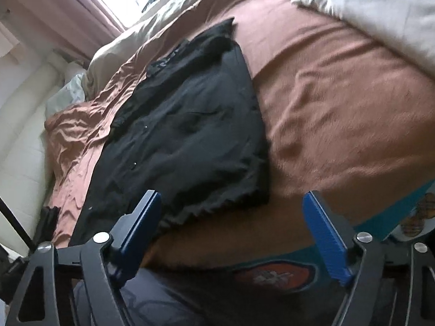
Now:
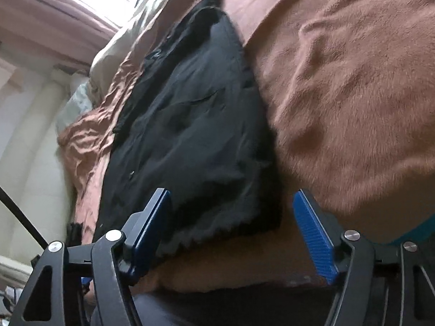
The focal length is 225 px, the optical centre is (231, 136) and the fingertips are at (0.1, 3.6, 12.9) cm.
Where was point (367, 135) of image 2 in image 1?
[330, 151]
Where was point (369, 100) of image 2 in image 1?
[335, 129]
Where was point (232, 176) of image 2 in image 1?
[238, 167]
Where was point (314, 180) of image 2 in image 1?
[293, 175]
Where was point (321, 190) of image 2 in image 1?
[297, 182]
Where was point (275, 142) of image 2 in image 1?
[269, 149]
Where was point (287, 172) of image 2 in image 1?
[275, 169]
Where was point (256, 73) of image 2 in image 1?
[259, 100]
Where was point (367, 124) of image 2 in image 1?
[331, 144]
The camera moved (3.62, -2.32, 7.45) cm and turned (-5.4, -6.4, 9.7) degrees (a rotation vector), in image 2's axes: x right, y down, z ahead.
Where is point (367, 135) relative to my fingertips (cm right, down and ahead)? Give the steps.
In image 1: (330, 151)
Lens distortion: noticeable, but triangulation still works here
With the camera's turn undone = (330, 151) rotated by (5.4, 6.4, -9.7) degrees = (361, 110)
Parallax in y = 110 - 135 = -25 px
Pixels from centre = 110 - 136 = -26 px
Depth = (focal length · move down - pixels from centre · move ahead) / parallax = (225 · (-2.32) - (-26) · 7.45) / (-25) = (-522 - (-193.7)) / (-25) = -328.3 / (-25) = 13.1 cm
Right of the camera ≈ 9.1 cm
Down from the camera ≈ -0.1 cm
Offset = (right, down, depth) - fingertips = (9.1, -0.1, 13.1) - (0.1, 3.6, 12.9) = (9.0, -3.7, 0.2) cm
Is that point where the fingertips would close? no
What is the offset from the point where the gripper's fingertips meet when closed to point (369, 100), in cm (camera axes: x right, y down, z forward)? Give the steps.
In image 1: (335, 129)
Lens distortion: too large to triangulate
Depth ≈ 13.2 cm
Right of the camera ≈ 9.5 cm
Down from the camera ≈ -2.5 cm
Offset = (right, down, depth) - fingertips = (9.5, -2.5, 13.2) - (0.1, 3.6, 12.9) = (9.4, -6.1, 0.3) cm
Is that point where the fingertips would close? no
